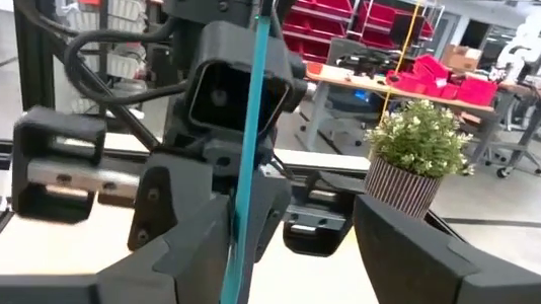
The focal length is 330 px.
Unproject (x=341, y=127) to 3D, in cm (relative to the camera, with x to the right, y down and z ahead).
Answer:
(64.9, -22.7, 302.7)

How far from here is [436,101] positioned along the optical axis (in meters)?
2.45

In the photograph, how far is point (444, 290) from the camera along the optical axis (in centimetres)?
6.3

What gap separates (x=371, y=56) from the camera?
98.30 inches

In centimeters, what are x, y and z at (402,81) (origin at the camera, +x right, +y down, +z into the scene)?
(96.7, -51.7, 243.0)

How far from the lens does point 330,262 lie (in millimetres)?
481

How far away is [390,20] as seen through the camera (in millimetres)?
3615

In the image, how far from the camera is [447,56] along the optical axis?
10.232 feet

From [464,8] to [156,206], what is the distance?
500.9 cm

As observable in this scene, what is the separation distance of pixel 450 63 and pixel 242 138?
11.370 ft

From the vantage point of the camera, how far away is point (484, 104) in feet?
8.42

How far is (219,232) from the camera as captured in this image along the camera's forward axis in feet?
0.28

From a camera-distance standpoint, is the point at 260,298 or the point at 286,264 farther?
the point at 286,264

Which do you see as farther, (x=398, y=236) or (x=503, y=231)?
(x=503, y=231)

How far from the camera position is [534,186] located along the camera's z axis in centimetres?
302.4

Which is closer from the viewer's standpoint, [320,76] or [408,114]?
[408,114]

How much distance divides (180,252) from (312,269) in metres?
0.43

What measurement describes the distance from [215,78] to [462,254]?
124 mm

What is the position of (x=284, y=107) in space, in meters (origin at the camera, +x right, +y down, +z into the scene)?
(0.007, -0.022, 0.162)

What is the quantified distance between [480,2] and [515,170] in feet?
7.20

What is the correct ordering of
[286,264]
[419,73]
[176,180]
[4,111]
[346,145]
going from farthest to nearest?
[346,145], [419,73], [4,111], [286,264], [176,180]

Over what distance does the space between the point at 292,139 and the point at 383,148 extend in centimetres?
221.4

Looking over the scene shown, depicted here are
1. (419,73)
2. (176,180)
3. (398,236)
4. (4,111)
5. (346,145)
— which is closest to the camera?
(398,236)
